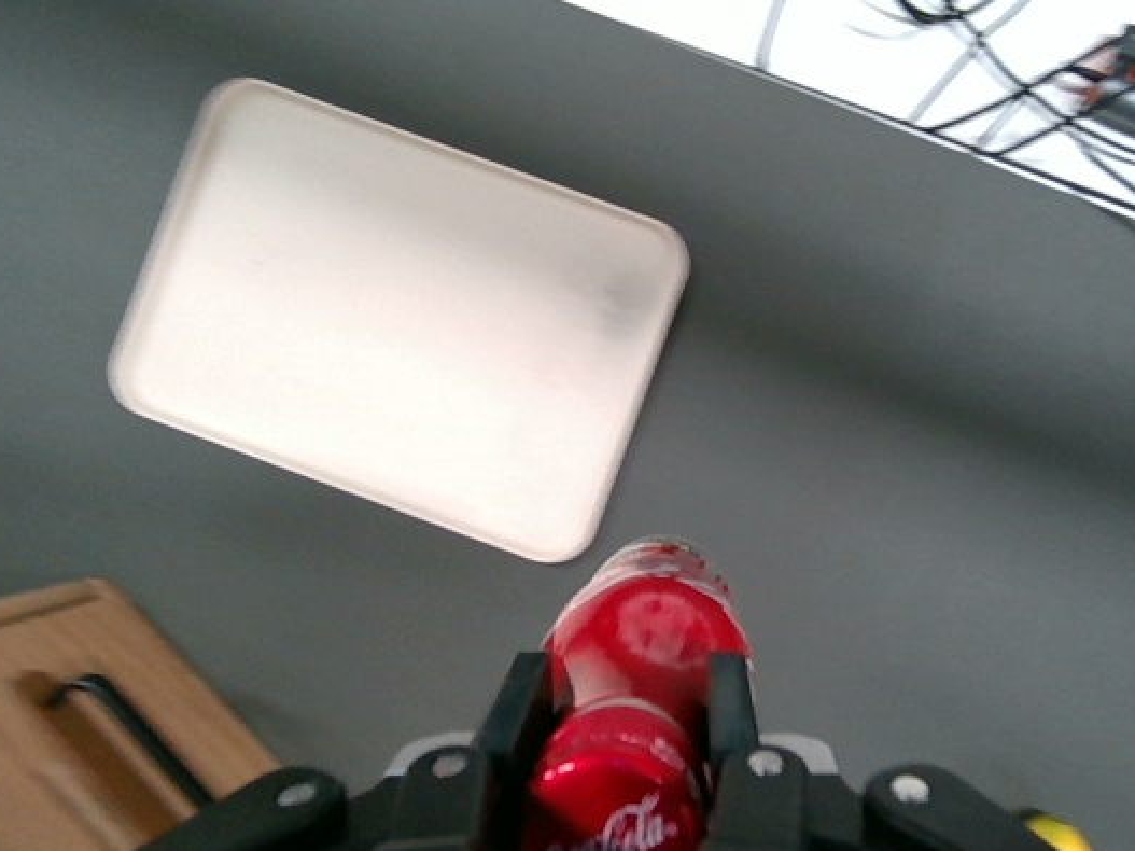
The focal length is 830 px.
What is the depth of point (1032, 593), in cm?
61.6
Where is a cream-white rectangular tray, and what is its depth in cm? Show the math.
Location: (380, 311)
Opposite edges: (155, 232), (638, 405)
Size in the image = sqrt((638 - 155)^2 + (405 - 232)^2) = 513 px
Actual size: about 39.0 cm
Distance = focal length * actual size / size in the image = 830 * 39.0 / 513 = 63.1 cm
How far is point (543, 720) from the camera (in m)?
0.138
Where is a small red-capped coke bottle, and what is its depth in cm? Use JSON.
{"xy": [612, 800], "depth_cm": 11.2}
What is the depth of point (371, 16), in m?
0.626
